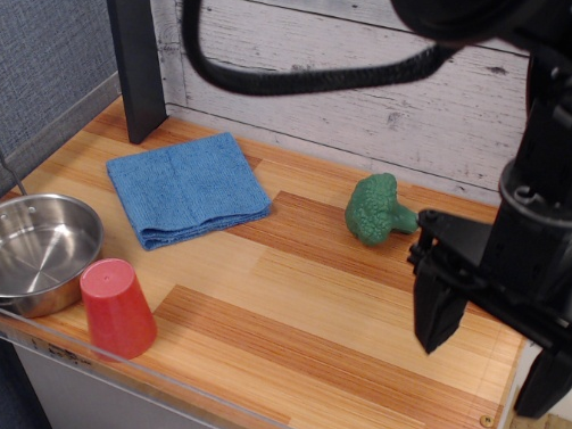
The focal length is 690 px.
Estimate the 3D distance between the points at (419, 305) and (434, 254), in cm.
2.7
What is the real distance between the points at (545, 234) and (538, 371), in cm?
6.4
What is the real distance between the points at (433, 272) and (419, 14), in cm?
15.9
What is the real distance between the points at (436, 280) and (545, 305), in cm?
4.8
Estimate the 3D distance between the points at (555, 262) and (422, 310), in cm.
7.6
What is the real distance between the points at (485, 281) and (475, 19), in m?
0.172
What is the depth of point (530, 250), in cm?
26.1
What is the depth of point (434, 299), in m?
0.309
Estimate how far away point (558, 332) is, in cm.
28.4
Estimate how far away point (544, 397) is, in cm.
28.9
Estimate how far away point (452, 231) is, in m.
0.299
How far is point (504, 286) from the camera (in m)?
0.277
